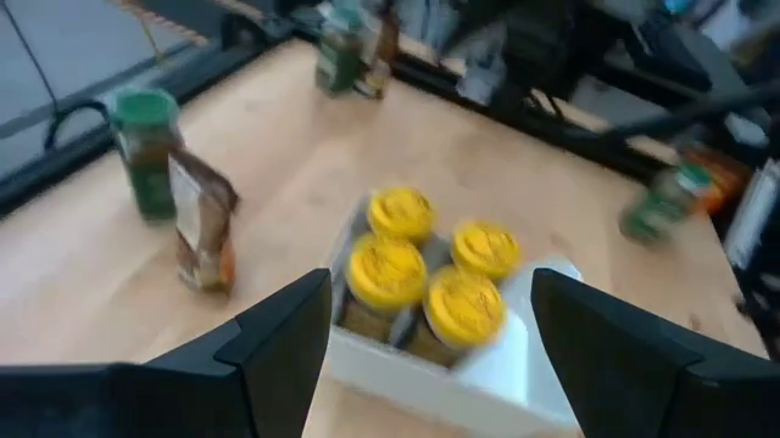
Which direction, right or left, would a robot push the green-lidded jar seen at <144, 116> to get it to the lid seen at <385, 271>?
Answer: right
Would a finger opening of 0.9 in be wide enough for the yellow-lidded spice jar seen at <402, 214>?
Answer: no
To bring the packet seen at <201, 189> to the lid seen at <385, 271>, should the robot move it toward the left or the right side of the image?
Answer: right
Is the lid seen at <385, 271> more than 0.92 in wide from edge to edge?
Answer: yes
